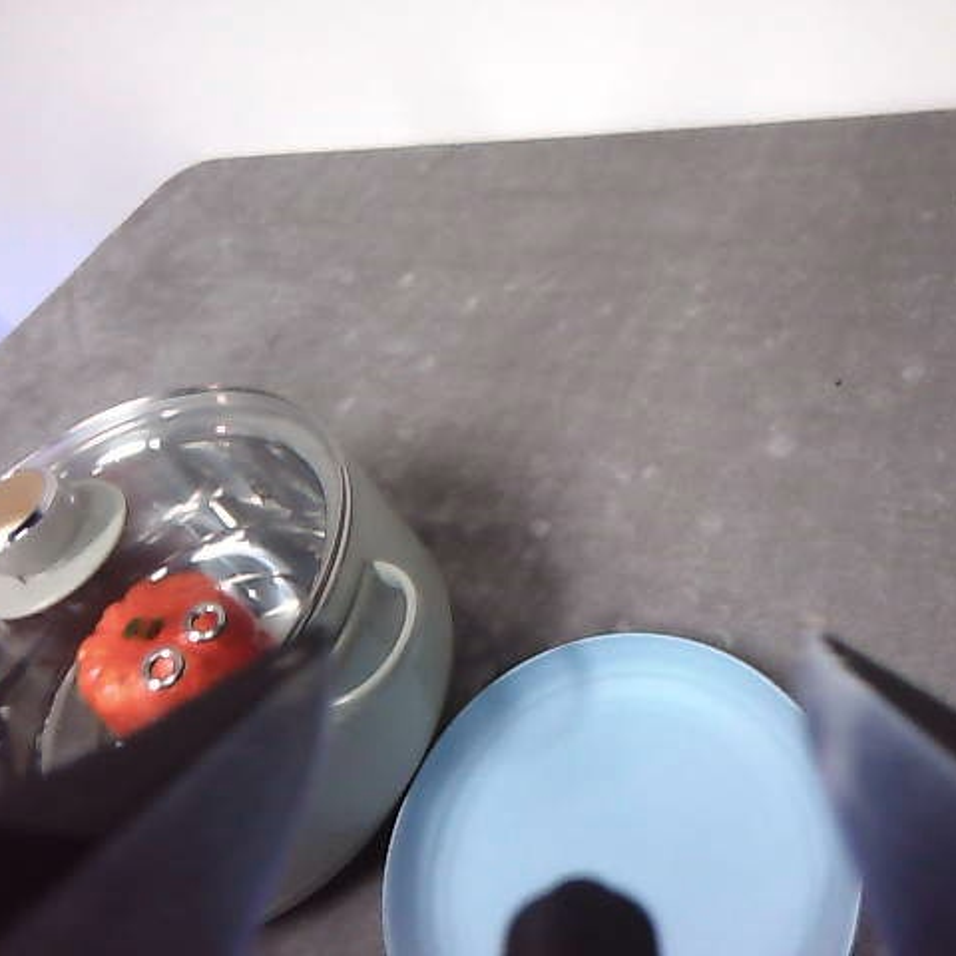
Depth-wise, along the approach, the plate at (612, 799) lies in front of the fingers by 21.0 centimetres.
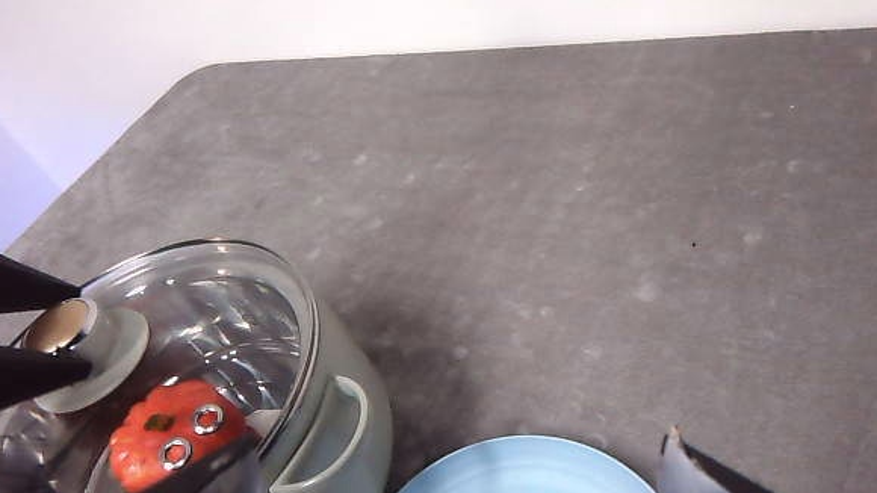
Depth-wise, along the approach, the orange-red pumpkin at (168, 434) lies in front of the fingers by 23.5 centimetres.
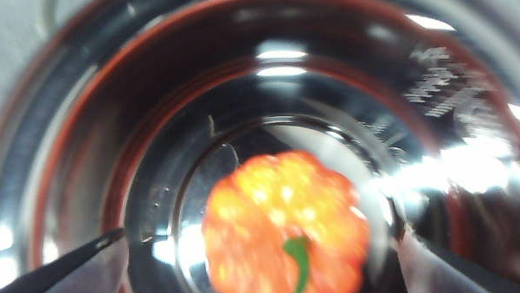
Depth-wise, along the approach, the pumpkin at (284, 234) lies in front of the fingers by 2.2 centimetres.
